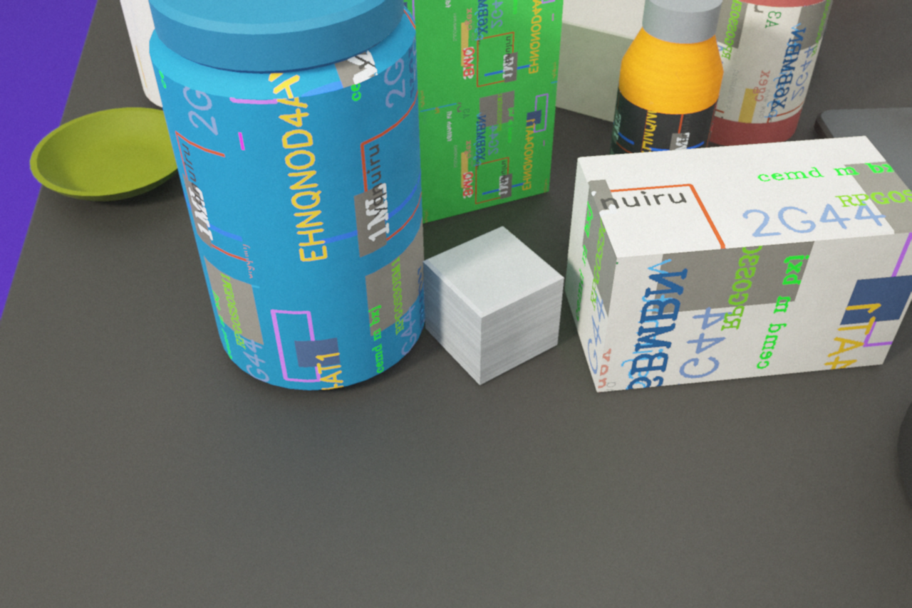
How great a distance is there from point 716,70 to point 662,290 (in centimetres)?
11.5

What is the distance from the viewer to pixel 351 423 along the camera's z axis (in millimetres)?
338

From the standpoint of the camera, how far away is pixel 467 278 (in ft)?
1.116

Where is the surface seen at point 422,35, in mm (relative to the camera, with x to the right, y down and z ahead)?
(-13, -105, 362)

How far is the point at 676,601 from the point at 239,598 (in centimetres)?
13.5

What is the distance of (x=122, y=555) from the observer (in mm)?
298

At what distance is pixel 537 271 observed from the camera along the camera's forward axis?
1.124 ft

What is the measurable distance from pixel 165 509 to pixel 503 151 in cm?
21.0

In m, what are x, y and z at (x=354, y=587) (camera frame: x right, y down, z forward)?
(-0.032, 0.089, 0.290)

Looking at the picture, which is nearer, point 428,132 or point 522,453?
point 522,453

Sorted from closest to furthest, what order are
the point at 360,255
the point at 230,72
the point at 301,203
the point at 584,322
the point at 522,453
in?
1. the point at 230,72
2. the point at 301,203
3. the point at 360,255
4. the point at 522,453
5. the point at 584,322

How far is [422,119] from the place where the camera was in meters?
0.387

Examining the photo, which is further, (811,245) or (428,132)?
(428,132)

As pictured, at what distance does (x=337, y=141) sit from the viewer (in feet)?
0.900

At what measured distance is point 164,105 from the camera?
0.932 feet

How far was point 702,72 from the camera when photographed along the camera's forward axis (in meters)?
0.373

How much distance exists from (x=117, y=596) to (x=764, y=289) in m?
0.236

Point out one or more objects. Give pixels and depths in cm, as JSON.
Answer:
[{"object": "bottle", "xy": [669, 80], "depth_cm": 37.3}, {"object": "box", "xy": [737, 261], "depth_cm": 31.1}]
